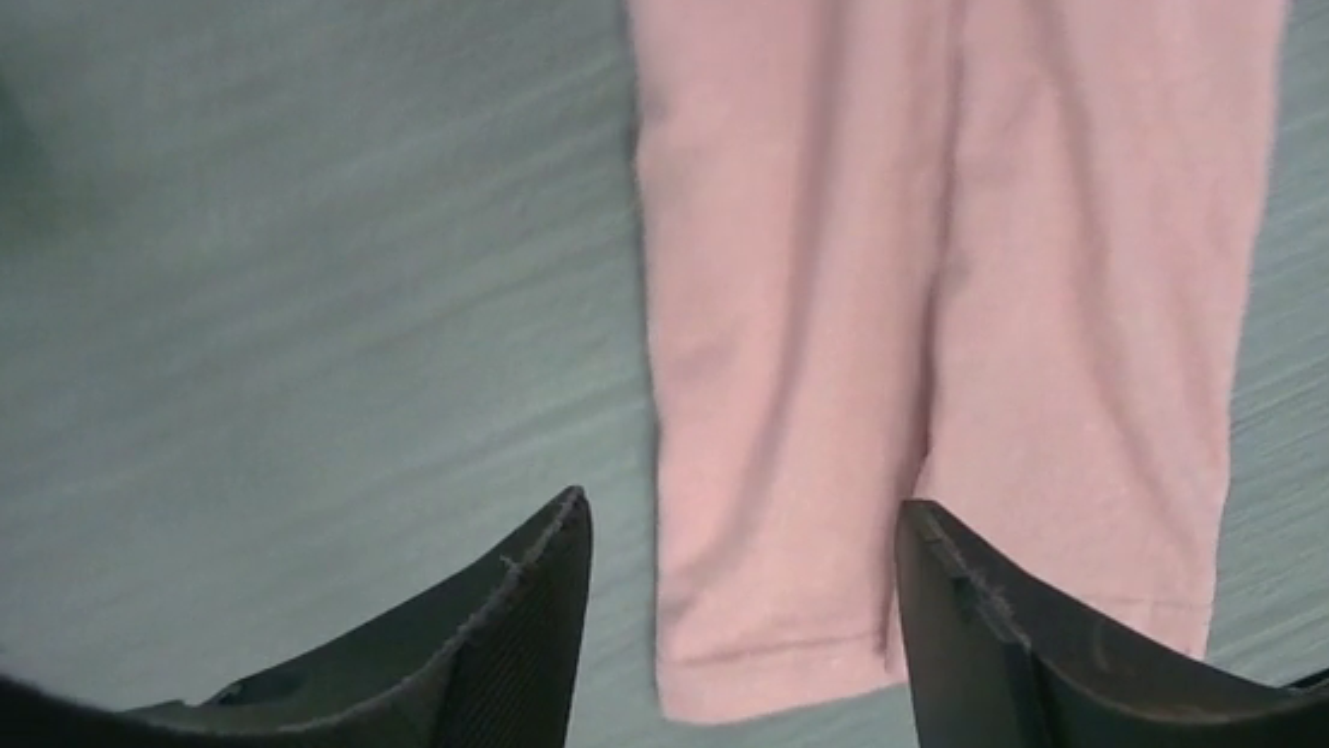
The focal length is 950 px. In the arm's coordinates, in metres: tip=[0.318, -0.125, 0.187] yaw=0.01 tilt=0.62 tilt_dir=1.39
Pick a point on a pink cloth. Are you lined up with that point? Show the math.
Pink cloth: pixel (957, 54)
Where the gripper would land if lowered straight down: (684, 311)
Error right in the picture ~ 0.090 m
Error up in the picture ~ 0.083 m
Picture right, in the arm's axes = (cos(yaw), sin(yaw)) = (cos(0.01), sin(0.01)) = (1.000, 0.010)
Picture up, in the arm's axes = (-sin(yaw), cos(yaw)) = (-0.010, 1.000)
Move = error right * picture right + error up * picture up = 0.090 * (1.000, 0.010) + 0.083 * (-0.010, 1.000) = (0.089, 0.084) m
Target = tip + move = (0.318, -0.125) + (0.089, 0.084) = (0.407, -0.041) m
Distance to move = sqrt(0.089**2 + 0.084**2) = 0.122 m
Lined up (within 0.02 m)? 0.122 >= 0.02, so no
